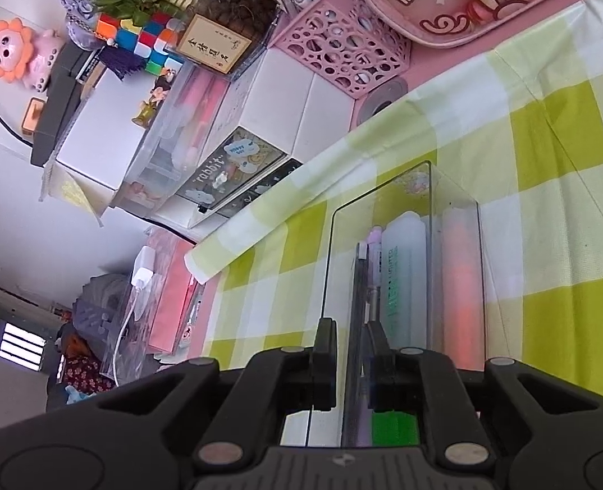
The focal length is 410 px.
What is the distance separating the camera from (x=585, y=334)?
135 millimetres

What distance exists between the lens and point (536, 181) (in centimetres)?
18.1

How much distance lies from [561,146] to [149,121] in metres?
0.331

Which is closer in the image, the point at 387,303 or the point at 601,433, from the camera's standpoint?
the point at 601,433

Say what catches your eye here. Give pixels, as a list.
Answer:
- grey case (355,331)
- clear box (379,208)

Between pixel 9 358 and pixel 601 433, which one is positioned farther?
pixel 9 358

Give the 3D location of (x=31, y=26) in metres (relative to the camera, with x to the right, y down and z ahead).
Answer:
(-0.333, -0.255, 0.374)

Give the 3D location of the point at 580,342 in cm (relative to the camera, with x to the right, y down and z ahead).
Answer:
(10.9, 4.0, 13.5)

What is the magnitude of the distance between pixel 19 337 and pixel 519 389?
5.335 metres

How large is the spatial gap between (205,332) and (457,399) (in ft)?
1.345

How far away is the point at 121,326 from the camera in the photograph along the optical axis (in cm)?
71.7

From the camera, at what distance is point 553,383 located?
0.071 metres

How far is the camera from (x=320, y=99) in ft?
1.141

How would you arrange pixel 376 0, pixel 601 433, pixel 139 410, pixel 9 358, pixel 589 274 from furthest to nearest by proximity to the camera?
pixel 9 358, pixel 376 0, pixel 589 274, pixel 139 410, pixel 601 433

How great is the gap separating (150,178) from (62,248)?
114.8 cm

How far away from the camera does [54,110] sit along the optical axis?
1.146 feet

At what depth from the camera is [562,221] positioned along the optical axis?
16.2 centimetres

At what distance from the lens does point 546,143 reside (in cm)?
18.3
